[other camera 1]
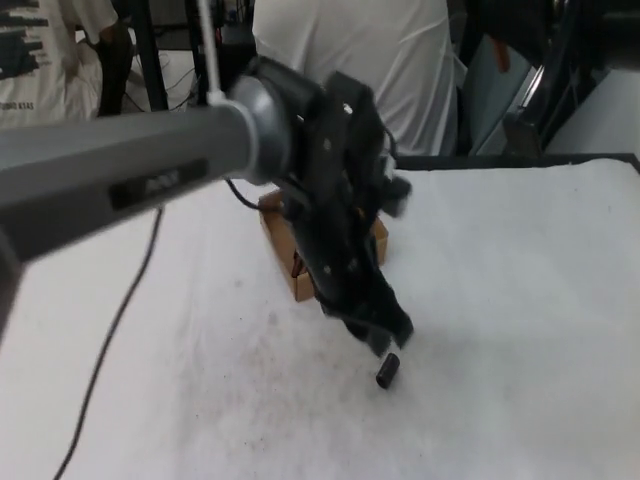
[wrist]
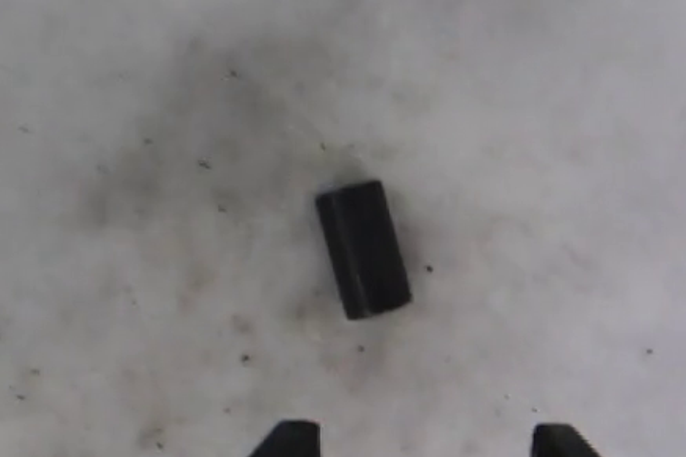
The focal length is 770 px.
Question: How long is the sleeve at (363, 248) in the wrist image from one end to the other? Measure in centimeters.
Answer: 3.3

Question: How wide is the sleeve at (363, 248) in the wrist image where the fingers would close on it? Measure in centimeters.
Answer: 1.8

